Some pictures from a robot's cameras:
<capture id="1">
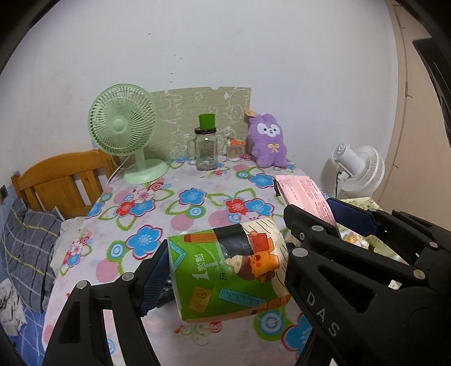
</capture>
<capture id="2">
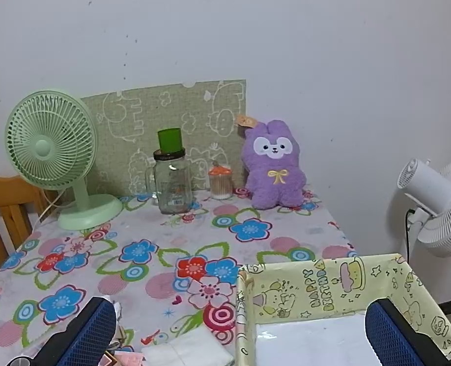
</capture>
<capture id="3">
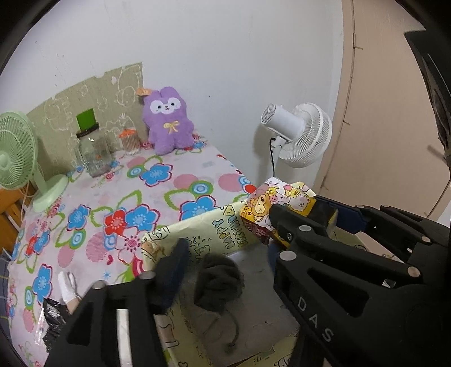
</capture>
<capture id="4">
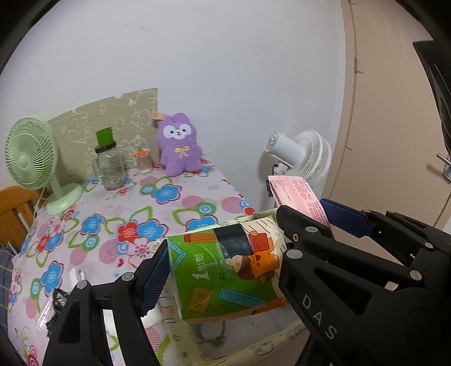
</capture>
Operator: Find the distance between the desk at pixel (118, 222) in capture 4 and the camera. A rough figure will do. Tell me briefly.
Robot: It's about 34 cm away.
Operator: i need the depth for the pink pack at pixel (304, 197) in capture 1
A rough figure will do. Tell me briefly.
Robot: Somewhere near 14 cm.
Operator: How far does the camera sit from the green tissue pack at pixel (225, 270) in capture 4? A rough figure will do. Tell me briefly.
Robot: Estimated at 9 cm.
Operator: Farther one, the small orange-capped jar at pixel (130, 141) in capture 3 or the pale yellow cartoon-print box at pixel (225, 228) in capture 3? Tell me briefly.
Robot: The small orange-capped jar, by depth.
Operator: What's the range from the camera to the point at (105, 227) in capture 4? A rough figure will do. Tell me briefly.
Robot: Its depth is about 32 cm.
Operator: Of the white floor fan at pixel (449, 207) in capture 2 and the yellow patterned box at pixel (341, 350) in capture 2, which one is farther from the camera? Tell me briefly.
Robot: Looks like the white floor fan.
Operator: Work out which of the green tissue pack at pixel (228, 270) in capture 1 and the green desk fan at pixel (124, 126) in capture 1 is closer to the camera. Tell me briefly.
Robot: The green tissue pack, I think.
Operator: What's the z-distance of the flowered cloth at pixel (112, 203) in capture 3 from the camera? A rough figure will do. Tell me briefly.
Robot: Around 31 cm.
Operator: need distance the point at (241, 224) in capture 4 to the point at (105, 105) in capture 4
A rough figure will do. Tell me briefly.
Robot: 62 cm
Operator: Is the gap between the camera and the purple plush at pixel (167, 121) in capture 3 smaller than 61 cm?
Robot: Yes
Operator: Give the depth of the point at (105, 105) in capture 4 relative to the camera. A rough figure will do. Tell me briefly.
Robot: The camera is 42 cm from the point at (105, 105) in capture 4.
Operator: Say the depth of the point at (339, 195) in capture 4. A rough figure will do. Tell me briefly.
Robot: Roughly 102 cm.
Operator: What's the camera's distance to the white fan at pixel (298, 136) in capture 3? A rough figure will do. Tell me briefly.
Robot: 59 cm, roughly.
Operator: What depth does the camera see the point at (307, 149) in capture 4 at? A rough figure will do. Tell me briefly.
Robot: 64 cm.
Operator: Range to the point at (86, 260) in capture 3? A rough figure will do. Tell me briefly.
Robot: 21 cm or so.
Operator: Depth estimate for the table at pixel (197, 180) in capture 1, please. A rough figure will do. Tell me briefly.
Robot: Around 53 cm.
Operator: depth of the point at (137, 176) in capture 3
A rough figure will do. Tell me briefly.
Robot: Around 38 cm.
